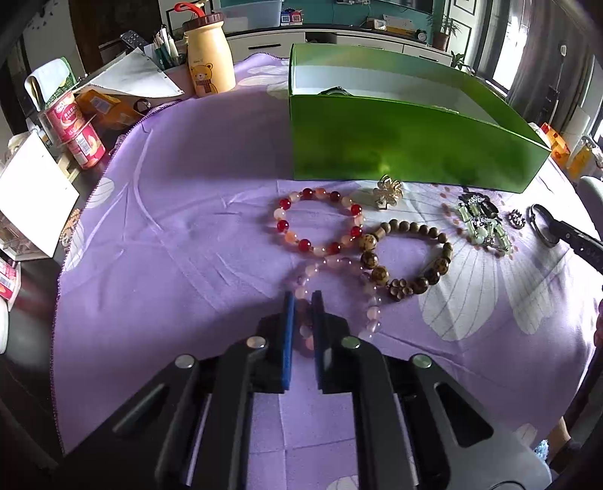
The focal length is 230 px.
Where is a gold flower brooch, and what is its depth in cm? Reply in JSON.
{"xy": [388, 190], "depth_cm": 15.7}
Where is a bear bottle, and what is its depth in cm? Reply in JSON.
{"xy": [209, 56], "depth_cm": 24.0}
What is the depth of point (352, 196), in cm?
17.1
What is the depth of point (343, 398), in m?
0.100
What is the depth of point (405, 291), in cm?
12.6
